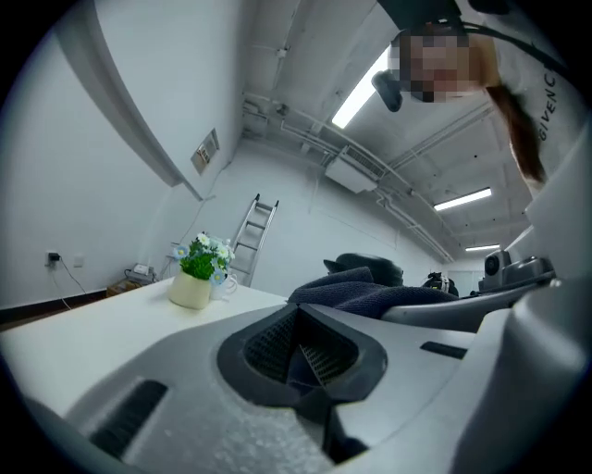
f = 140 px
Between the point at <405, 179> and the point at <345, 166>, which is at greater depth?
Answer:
the point at <405, 179>
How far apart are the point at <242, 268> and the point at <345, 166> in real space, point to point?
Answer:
2.50 meters
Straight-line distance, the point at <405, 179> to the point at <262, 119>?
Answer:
3.28 meters
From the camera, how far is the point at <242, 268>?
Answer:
2.12 meters
